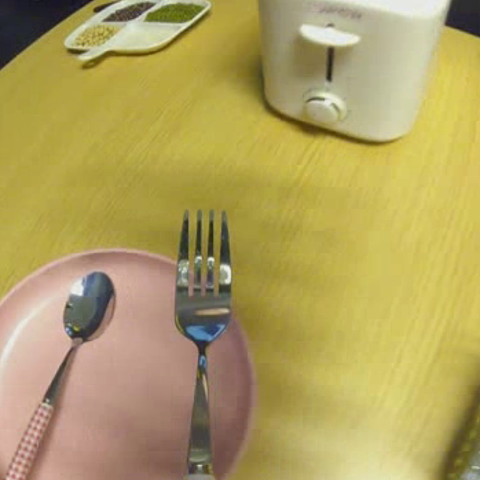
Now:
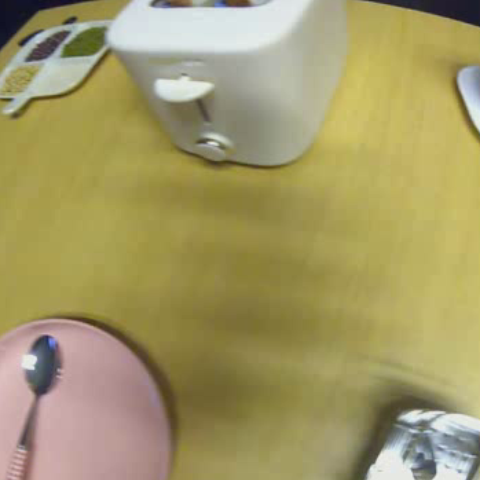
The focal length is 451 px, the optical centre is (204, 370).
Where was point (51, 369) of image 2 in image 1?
[100, 311]
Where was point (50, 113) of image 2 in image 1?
[127, 68]
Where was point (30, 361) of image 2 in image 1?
[76, 299]
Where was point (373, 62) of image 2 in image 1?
[456, 76]
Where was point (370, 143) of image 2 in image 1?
[459, 141]
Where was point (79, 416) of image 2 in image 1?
[119, 373]
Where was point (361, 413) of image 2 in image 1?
[456, 391]
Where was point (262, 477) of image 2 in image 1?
[345, 460]
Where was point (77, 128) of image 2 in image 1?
[157, 84]
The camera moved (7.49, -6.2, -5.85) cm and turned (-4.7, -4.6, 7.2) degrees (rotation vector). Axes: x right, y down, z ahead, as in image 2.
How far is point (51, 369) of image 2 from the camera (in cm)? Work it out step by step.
Match in image 1: (100, 311)
Lens distortion: too large to triangulate
Estimated depth ~ 36.5 cm
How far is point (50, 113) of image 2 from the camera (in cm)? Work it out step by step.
Match in image 1: (127, 68)
Lens distortion: too large to triangulate
Estimated depth ~ 43.1 cm
